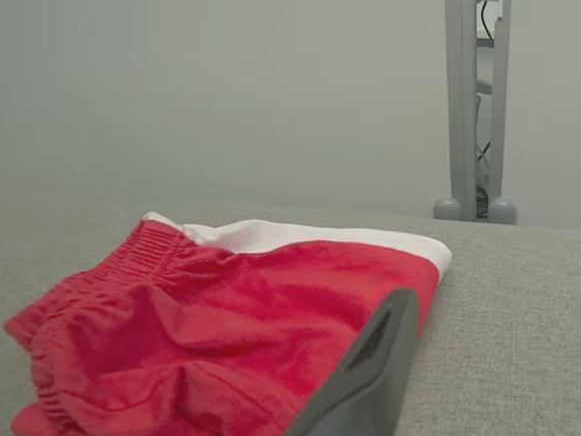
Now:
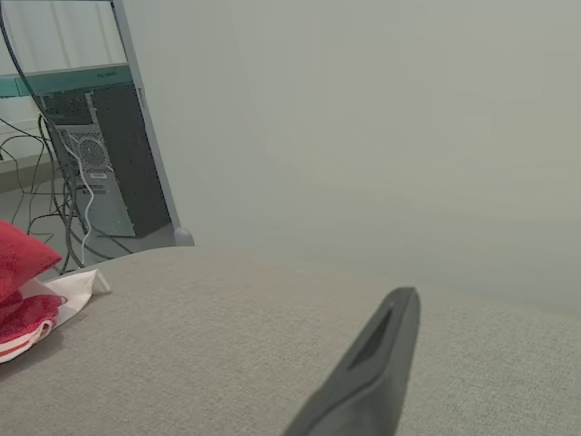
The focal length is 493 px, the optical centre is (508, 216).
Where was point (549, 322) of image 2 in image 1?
[245, 211]
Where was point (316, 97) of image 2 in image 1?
out of view
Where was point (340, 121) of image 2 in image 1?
[8, 17]
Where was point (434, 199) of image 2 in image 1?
[153, 103]
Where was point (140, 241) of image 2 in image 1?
out of view
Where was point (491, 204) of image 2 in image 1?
[222, 102]
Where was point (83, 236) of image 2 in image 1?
out of view
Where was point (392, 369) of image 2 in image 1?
on the gripper
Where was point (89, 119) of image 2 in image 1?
out of view
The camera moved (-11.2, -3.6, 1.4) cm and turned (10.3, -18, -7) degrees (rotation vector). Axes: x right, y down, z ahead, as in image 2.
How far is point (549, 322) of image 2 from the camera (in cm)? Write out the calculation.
Match in image 1: (245, 211)
Lens distortion: small
Without the rotation = (245, 211) rotated by (-10.3, 18, 7) degrees = (416, 277)
Disparity in x = 416 - 549 = -133 px
Pixels from centre = 416 - 508 = -92 px
Depth = (focal length * move right - pixels from centre * move ahead) / disparity = (493 * (-11.2) - (-92) * 1.4) / (-133) = (-5521.6 - (-128.8)) / (-133) = -5392.8 / (-133) = 40.5 cm
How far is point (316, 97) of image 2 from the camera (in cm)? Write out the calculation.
Match in image 1: out of view, so can't triangulate
Estimated depth ≈ 74.1 cm
